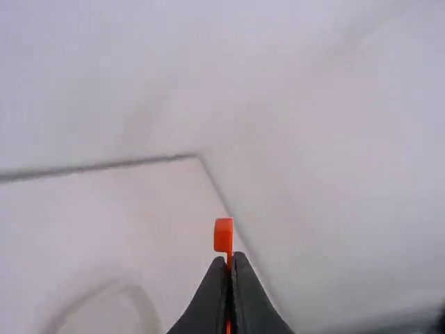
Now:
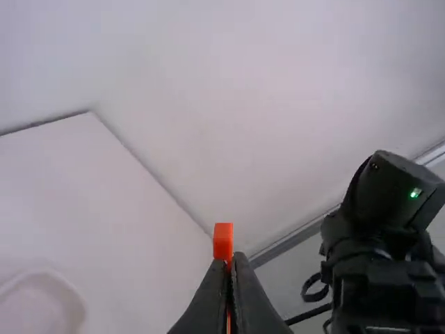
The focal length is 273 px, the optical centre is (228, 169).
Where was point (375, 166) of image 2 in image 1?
moved
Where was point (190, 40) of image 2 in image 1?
[297, 112]
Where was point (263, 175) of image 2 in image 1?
[342, 251]
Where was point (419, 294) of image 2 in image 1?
moved
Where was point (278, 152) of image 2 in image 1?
[363, 231]
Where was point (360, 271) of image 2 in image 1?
moved
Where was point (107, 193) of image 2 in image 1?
[194, 229]
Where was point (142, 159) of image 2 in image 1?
[227, 206]
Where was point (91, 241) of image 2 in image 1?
[173, 269]
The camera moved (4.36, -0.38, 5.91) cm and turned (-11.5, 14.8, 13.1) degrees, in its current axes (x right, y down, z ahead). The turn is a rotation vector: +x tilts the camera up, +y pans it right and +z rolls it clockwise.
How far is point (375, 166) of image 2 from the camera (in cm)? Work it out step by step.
In image 1: it moved, so can't triangulate
Estimated depth ≈ 23.7 cm
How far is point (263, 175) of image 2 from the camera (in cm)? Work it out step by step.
In image 1: (342, 251)
Lens distortion: small
Without the rotation = (342, 251) rotated by (11.5, -14.8, -13.1) degrees = (272, 173)
Disparity in x = 272 - 263 = 9 px, too small to triangulate
Estimated depth ≈ 92.3 cm
